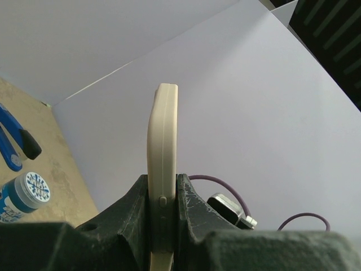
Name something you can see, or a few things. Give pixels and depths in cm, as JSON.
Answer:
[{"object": "cream-white phone case", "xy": [163, 170], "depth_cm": 10.1}]

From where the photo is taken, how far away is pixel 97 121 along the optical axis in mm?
883

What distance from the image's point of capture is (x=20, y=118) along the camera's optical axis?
2.038 ft

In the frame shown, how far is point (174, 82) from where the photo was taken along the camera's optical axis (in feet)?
2.962

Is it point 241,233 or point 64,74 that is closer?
point 241,233

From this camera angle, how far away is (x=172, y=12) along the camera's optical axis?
2.710 feet

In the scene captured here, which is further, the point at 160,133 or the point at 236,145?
the point at 236,145

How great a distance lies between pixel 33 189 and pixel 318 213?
2.571 feet

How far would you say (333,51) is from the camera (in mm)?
2958

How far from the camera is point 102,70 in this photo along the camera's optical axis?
0.890 m

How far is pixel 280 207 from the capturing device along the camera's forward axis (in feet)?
2.518

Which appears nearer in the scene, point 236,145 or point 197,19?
point 236,145

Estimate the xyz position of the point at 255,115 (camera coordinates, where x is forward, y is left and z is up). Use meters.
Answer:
(0.848, -0.260, 0.070)

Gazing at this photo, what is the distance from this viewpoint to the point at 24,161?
1.758 feet

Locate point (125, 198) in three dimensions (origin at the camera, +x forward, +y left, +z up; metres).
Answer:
(0.101, 0.023, -0.026)

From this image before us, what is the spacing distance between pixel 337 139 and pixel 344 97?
15.7cm

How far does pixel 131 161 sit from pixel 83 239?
813 mm

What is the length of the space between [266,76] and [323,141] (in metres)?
0.295
